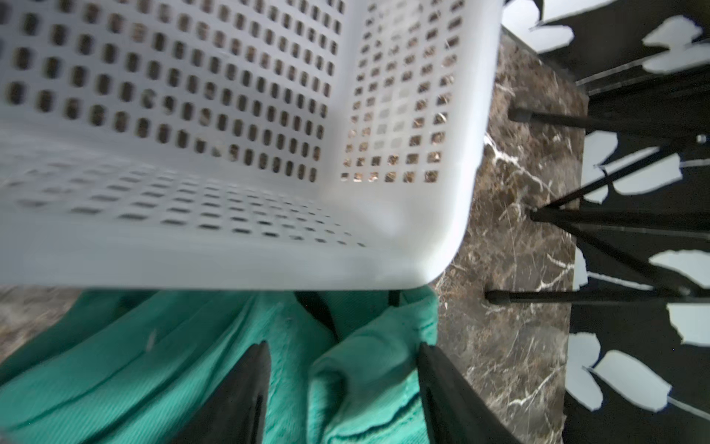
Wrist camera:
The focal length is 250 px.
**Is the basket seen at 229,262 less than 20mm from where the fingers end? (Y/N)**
N

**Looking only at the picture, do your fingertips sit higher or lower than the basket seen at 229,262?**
lower

